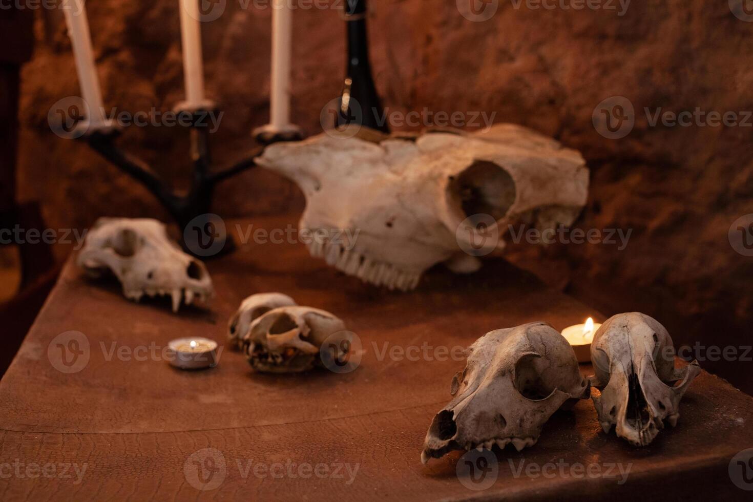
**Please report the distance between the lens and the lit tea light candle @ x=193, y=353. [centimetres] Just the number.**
88.7

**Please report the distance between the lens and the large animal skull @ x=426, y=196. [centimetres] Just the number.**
98.4

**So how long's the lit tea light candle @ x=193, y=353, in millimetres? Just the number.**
39

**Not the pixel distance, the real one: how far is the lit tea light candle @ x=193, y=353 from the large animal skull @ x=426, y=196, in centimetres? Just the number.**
24.2

